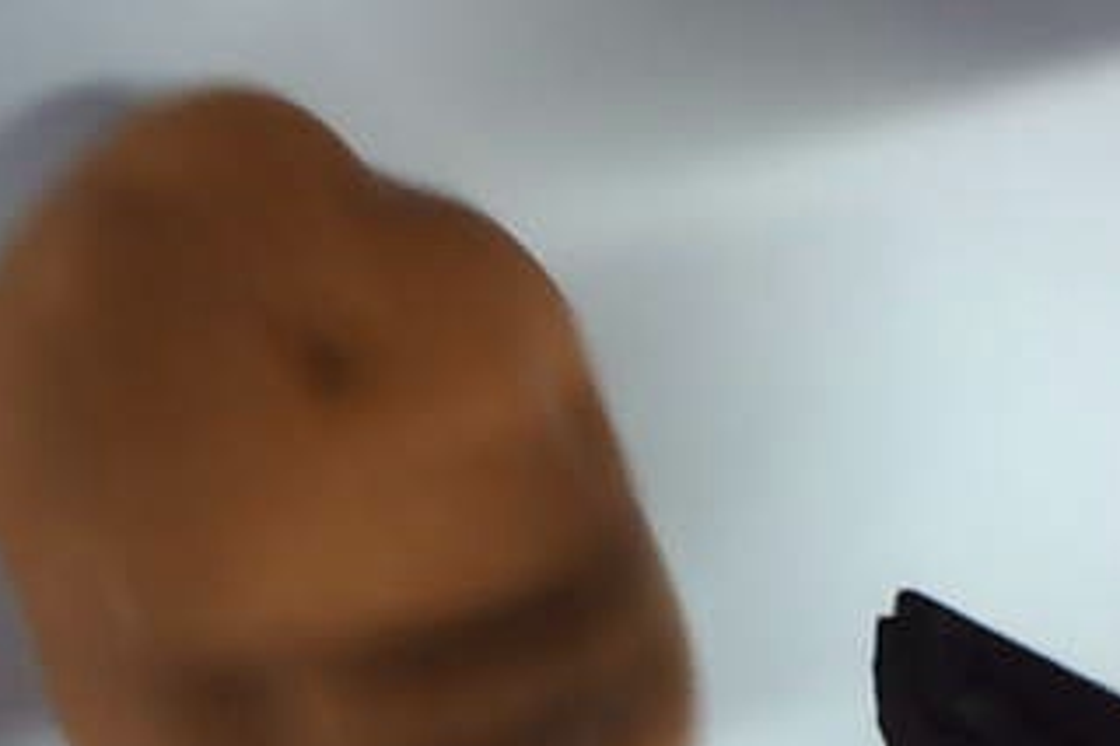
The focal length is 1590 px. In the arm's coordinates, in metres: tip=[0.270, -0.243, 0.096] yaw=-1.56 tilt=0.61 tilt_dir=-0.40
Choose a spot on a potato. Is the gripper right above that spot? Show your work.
Potato: at (313, 499)
Going straight down, the gripper lands at: (273, 651)
Gap right in the image ≈ 0.004 m
Gap up in the image ≈ 0.016 m
Image right, in the arm's axes = (cos(yaw), sin(yaw)) = (cos(-1.56), sin(-1.56)) = (0.011, -1.000)
Image up, in the arm's axes = (-sin(yaw), cos(yaw)) = (1.000, 0.011)
Move = gap right × image right + gap up × image up = 0.004 × (0.011, -1.000) + 0.016 × (1.000, 0.011) = (0.016, -0.004) m
New position = tip + move = (0.270, -0.243) + (0.016, -0.004) = (0.286, -0.247) m
Length of the move = √(0.016² + (-0.004)²) = 0.016 m
Lined up (within 0.02 m)? 0.016 < 0.02, so yes
